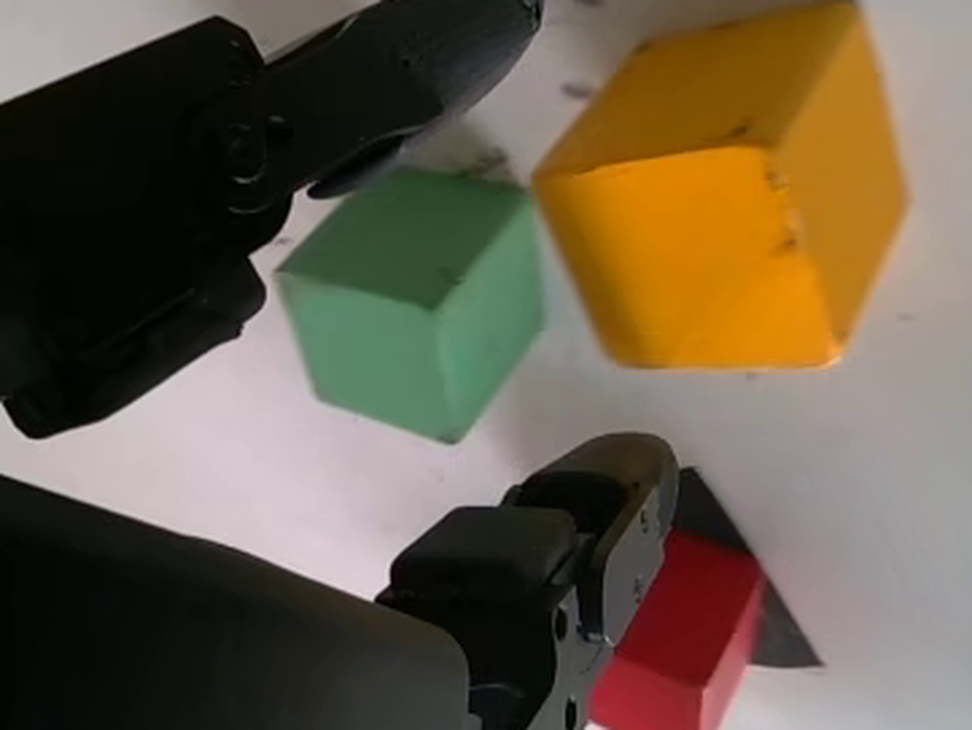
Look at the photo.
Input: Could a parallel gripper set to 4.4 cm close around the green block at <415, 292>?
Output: No
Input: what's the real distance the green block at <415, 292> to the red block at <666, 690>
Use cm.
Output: 13.4 cm
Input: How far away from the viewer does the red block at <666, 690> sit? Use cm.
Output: 28.8 cm
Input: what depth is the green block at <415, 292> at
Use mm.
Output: 242 mm
